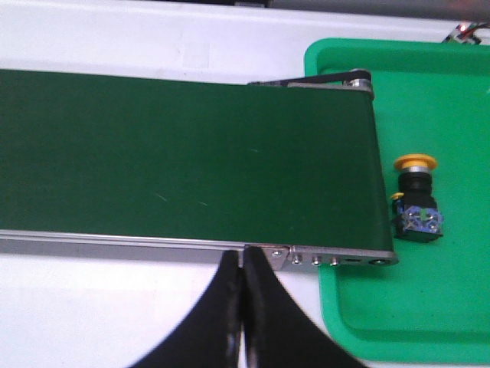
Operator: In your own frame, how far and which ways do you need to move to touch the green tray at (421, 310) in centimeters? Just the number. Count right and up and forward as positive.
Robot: [15, -15, 17]
